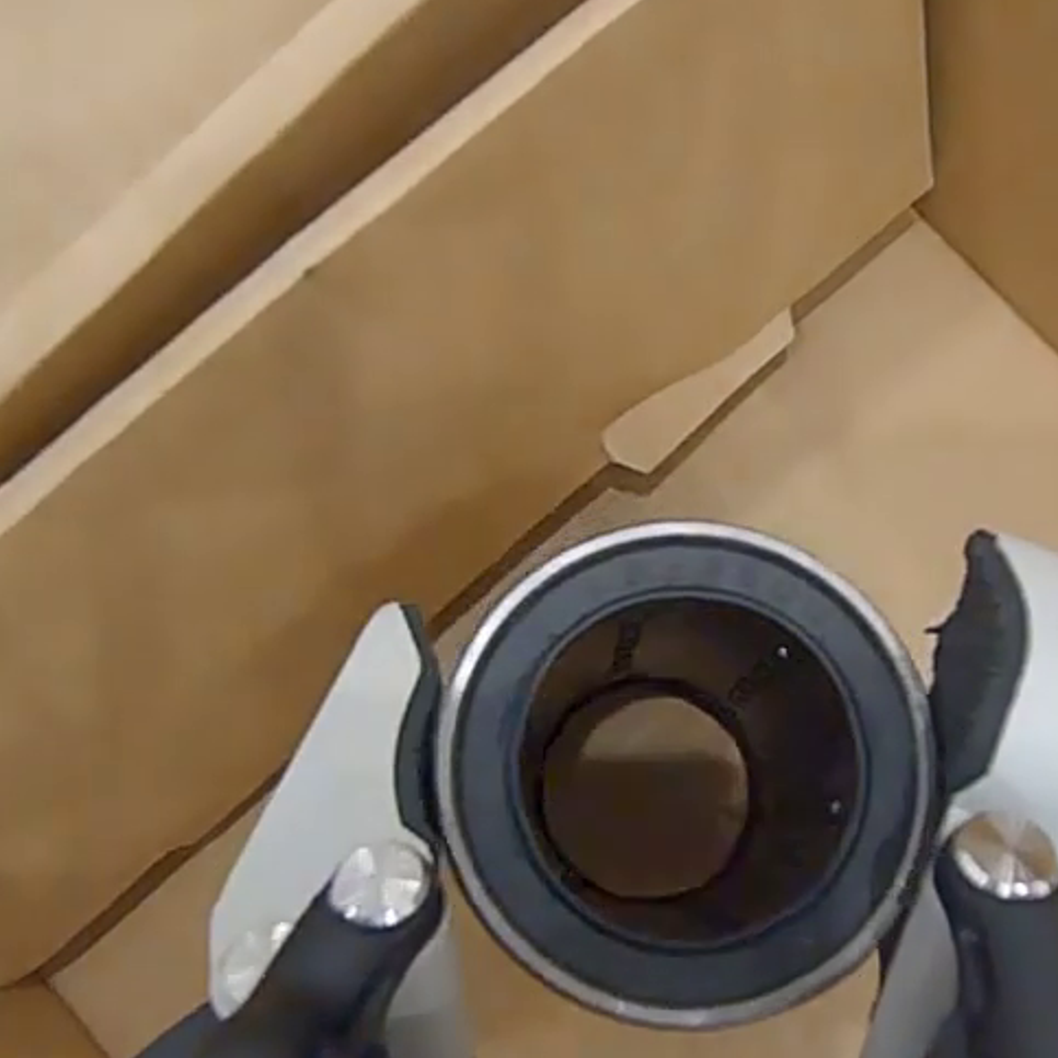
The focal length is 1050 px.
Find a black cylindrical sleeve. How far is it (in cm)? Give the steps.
Pixel: (684, 938)
Opposite edges: (686, 524), (686, 1028)
Size in the image = 1028 − 524 = 504 px
Physical size ≈ 5.0 cm
Depth = focal length × physical size / size in the image = 1050 × 5.0 / 504 = 10.4 cm
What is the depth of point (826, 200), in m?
0.158
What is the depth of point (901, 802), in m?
0.104
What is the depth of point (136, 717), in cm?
14.3
